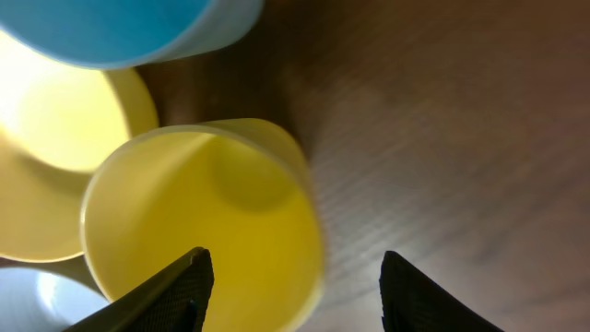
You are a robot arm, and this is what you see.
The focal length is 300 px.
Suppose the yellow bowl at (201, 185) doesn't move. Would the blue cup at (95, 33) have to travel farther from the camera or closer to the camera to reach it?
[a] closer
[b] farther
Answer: [b] farther
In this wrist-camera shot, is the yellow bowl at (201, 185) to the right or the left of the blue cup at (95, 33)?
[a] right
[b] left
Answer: [a] right
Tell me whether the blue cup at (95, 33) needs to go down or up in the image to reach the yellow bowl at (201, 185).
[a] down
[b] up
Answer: [a] down
